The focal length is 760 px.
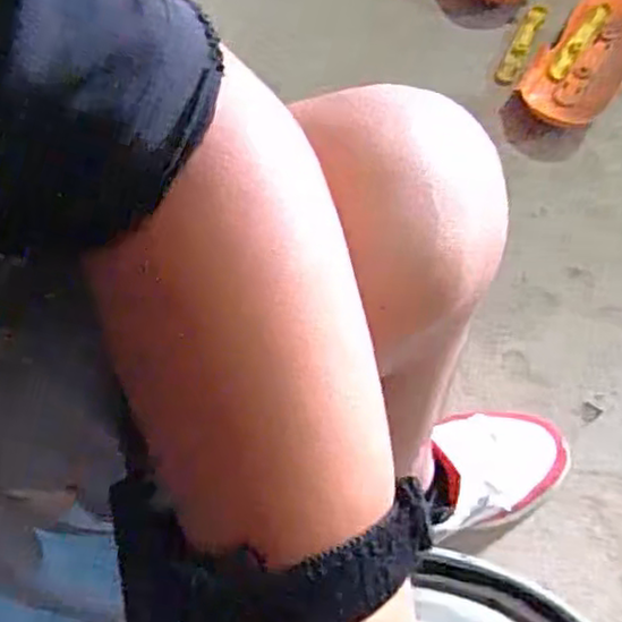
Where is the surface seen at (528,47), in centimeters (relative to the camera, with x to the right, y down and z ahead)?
(28.9, -35.4, 101.4)

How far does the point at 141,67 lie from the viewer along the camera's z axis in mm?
196

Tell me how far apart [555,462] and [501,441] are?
0.066 meters

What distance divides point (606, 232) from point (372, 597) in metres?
0.762

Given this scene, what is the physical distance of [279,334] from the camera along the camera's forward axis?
228 millimetres

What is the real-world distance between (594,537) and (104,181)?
676 mm

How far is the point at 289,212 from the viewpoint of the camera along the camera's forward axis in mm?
236

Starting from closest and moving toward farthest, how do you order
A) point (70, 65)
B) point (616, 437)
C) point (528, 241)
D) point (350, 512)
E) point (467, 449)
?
point (70, 65), point (350, 512), point (467, 449), point (616, 437), point (528, 241)

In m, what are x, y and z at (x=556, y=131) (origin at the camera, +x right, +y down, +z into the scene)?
(0.296, -0.219, 0.932)

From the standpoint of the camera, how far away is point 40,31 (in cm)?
17.9

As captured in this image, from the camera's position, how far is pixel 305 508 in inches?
8.84

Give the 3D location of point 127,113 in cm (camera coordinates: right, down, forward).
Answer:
(-4.9, -5.3, 19.8)

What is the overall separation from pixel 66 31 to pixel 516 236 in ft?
2.445

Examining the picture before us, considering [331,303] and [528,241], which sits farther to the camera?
[528,241]

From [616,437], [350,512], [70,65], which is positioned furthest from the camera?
[616,437]

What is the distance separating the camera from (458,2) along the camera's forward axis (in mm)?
1045

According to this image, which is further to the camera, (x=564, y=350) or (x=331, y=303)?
(x=564, y=350)

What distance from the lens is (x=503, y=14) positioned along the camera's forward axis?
1.036 meters

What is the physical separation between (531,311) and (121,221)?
0.678 metres

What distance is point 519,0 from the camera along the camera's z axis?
3.426ft

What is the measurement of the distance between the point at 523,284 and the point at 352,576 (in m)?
0.677

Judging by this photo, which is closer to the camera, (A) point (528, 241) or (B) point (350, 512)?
(B) point (350, 512)

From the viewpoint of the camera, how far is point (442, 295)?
0.936ft
